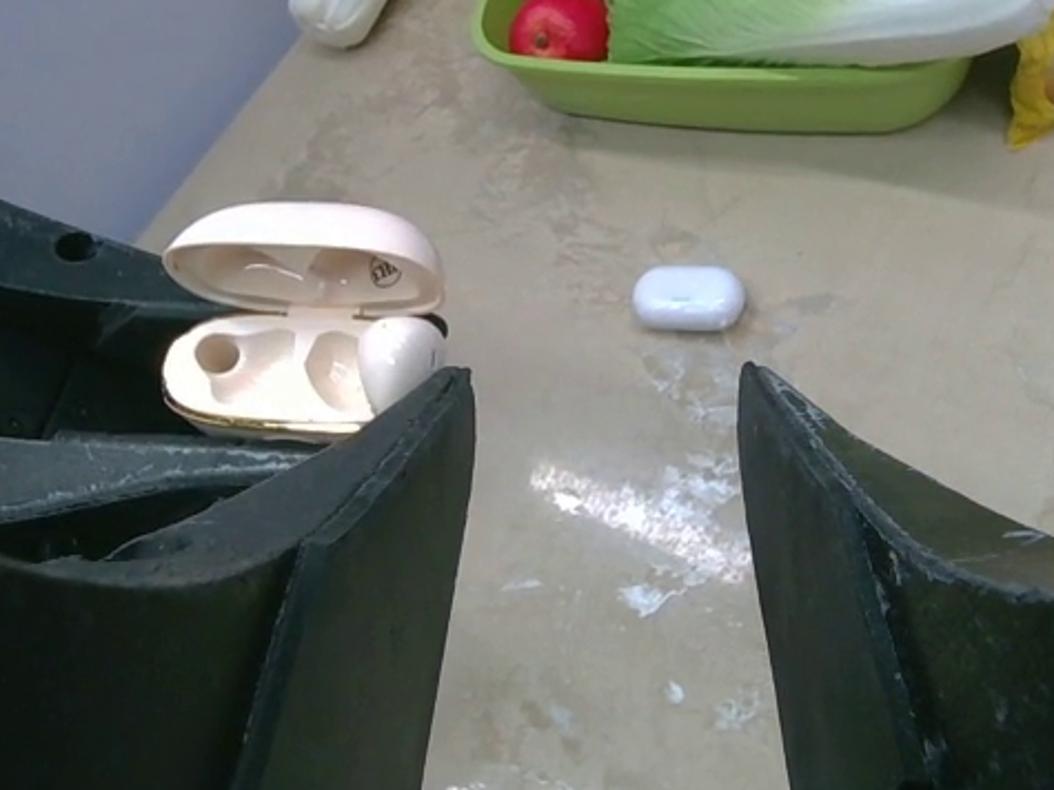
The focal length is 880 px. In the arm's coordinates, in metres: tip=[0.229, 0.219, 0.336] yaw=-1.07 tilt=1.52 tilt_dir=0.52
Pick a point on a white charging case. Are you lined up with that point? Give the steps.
White charging case: pixel (336, 278)
Where the gripper would land, going straight down: (837, 716)
Error right in the picture ≈ -0.046 m
Error up in the picture ≈ 0.022 m
Picture right, in the arm's axes = (cos(yaw), sin(yaw)) = (cos(-1.07), sin(-1.07)) = (0.480, -0.877)
Picture up, in the arm's axes = (-sin(yaw), cos(yaw)) = (0.877, 0.480)
Move = error right * picture right + error up * picture up = -0.046 * (0.480, -0.877) + 0.022 * (0.877, 0.480) = (-0.003, 0.051) m
Goal = tip + move = (0.229, 0.219) + (-0.003, 0.051) = (0.226, 0.270) m
Distance to move = sqrt((-0.003)^2 + 0.051^2) = 0.051 m
Lined up (within 0.02 m)? 0.051 >= 0.02, so no
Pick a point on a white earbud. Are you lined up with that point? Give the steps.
White earbud: pixel (400, 349)
Where the gripper would land, going straight down: (837, 716)
Error right in the picture ≈ -0.032 m
Error up in the picture ≈ 0.005 m
Picture right, in the arm's axes = (cos(yaw), sin(yaw)) = (cos(-1.07), sin(-1.07)) = (0.480, -0.877)
Picture up, in the arm's axes = (-sin(yaw), cos(yaw)) = (0.877, 0.480)
Move = error right * picture right + error up * picture up = -0.032 * (0.480, -0.877) + 0.005 * (0.877, 0.480) = (-0.011, 0.030) m
Goal = tip + move = (0.229, 0.219) + (-0.011, 0.030) = (0.218, 0.249) m
Distance to move = sqrt((-0.011)^2 + 0.030^2) = 0.032 m
Lined up (within 0.02 m)? 0.032 >= 0.02, so no
